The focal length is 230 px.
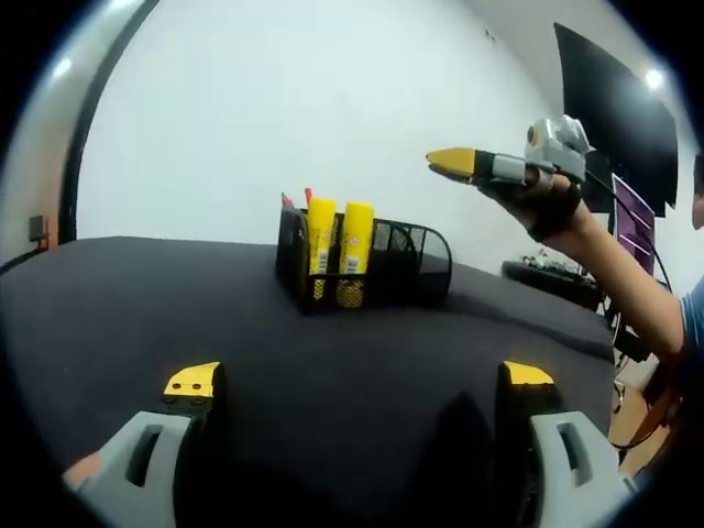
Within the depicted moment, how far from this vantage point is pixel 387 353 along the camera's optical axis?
0.17 metres

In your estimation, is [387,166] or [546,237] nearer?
[546,237]

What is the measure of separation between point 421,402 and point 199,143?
66.3cm

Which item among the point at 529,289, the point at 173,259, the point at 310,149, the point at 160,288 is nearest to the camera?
the point at 160,288

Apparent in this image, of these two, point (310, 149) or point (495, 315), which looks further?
point (310, 149)

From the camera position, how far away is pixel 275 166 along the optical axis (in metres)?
0.55

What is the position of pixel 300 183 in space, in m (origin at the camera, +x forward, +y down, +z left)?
(0.590, -0.221, 0.152)

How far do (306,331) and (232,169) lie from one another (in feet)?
1.67

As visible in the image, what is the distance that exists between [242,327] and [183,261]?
0.25 metres

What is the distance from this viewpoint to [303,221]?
0.23 meters

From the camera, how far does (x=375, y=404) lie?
11.4 cm

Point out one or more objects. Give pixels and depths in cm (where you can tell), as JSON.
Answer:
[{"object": "black mesh holder", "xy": [402, 264]}, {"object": "dark screen", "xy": [616, 110]}, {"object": "black table", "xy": [143, 308]}, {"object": "white wall", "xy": [330, 99], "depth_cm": 54.9}]

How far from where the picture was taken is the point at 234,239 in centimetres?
54.9

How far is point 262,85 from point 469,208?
91.0cm

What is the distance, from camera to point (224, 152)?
47.2cm

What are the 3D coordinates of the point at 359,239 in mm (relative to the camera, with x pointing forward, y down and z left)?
(239, -27, -2)

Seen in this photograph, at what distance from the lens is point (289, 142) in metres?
0.54

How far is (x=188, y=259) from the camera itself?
327 millimetres
